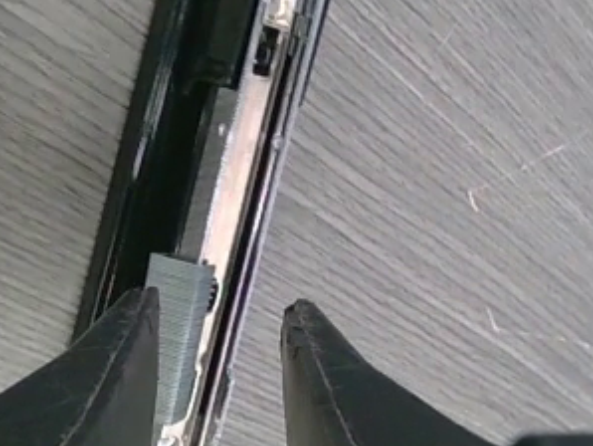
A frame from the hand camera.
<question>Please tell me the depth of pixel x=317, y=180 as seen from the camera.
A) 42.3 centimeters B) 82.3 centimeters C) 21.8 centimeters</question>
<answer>C</answer>
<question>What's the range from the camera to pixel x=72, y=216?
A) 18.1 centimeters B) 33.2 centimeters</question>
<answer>A</answer>
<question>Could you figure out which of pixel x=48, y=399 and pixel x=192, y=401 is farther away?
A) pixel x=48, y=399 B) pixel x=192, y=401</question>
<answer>B</answer>
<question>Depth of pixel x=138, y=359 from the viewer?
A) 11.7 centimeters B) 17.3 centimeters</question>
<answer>A</answer>
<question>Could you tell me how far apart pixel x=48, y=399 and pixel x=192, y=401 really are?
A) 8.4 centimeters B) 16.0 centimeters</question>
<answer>A</answer>
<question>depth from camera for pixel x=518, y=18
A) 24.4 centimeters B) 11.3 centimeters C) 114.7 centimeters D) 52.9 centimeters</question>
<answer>A</answer>
